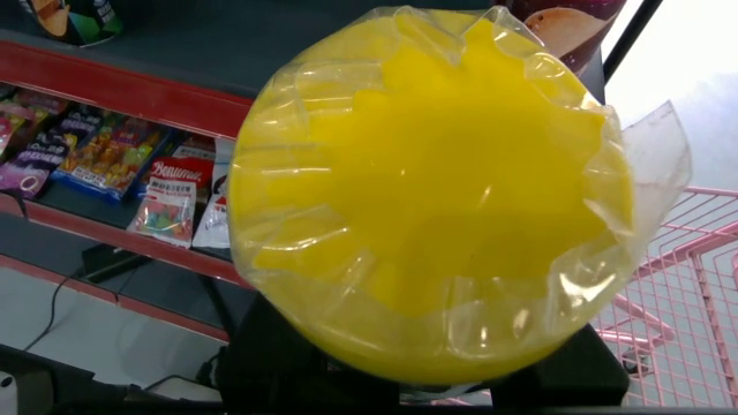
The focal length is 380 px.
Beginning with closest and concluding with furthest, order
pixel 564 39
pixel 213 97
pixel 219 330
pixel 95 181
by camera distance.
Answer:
pixel 564 39
pixel 213 97
pixel 95 181
pixel 219 330

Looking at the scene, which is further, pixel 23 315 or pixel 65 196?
pixel 23 315

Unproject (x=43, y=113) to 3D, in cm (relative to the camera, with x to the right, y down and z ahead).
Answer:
(-70.2, -20.6, 81.7)

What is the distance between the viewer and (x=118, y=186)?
0.720 m

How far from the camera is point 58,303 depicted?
110.9 cm

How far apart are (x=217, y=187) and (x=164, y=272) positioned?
538mm

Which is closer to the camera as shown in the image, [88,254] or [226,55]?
[226,55]

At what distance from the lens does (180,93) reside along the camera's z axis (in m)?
0.313

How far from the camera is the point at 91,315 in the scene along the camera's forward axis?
109.5cm

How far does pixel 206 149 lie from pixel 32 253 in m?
0.762

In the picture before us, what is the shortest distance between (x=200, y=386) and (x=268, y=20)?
2.635ft

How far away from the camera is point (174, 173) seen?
721 millimetres

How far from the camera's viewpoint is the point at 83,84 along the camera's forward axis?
13.12 inches

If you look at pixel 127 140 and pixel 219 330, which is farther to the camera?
pixel 219 330

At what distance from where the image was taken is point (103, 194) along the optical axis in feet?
2.345

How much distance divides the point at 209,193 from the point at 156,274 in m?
0.527

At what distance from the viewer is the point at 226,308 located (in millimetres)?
1038

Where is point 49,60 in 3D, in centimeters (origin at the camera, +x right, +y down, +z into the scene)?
(-27.8, -13.0, 33.0)

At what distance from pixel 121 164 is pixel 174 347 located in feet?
1.888

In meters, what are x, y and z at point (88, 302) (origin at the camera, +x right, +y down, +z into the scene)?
(-0.821, 0.280, 1.110)

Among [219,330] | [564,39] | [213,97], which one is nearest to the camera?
[564,39]

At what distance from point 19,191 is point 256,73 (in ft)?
2.344

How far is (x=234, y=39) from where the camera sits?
13.54 inches
